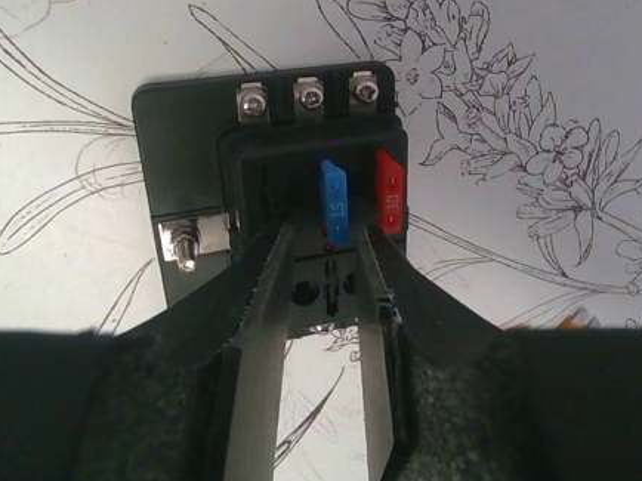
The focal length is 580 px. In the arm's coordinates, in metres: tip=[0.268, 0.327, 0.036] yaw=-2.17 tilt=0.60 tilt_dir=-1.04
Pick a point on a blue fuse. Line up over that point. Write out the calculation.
Blue fuse: pixel (335, 203)
Where the gripper would land: (305, 230)
Error right in the picture ≈ 0.006 m
Error up in the picture ≈ 0.011 m
Picture right, in the arm's axes = (cos(yaw), sin(yaw)) = (cos(-2.17), sin(-2.17)) = (-0.564, -0.826)
Picture up, in the arm's axes = (-sin(yaw), cos(yaw)) = (0.826, -0.564)
Move = error right × picture right + error up × picture up = 0.006 × (-0.564, -0.826) + 0.011 × (0.826, -0.564) = (0.006, -0.011) m
New position = tip + move = (0.268, 0.327) + (0.006, -0.011) = (0.274, 0.316) m
Distance to move = √(0.006² + (-0.011)²) = 0.013 m
Already lined up (within 0.02 m)? 0.013 < 0.02, so yes
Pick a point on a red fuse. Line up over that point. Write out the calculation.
Red fuse: pixel (391, 176)
Where the gripper would land: (305, 230)
Error right in the picture ≈ 0.020 m
Error up in the picture ≈ 0.016 m
Picture right, in the arm's axes = (cos(yaw), sin(yaw)) = (cos(-2.17), sin(-2.17)) = (-0.564, -0.826)
Picture up, in the arm's axes = (-sin(yaw), cos(yaw)) = (0.826, -0.564)
Move = error right × picture right + error up × picture up = 0.020 × (-0.564, -0.826) + 0.016 × (0.826, -0.564) = (0.002, -0.026) m
New position = tip + move = (0.268, 0.327) + (0.002, -0.026) = (0.270, 0.301) m
Distance to move = √(0.002² + (-0.026)²) = 0.026 m
Already lined up (within 0.02 m)? 0.026 ≥ 0.02, so no
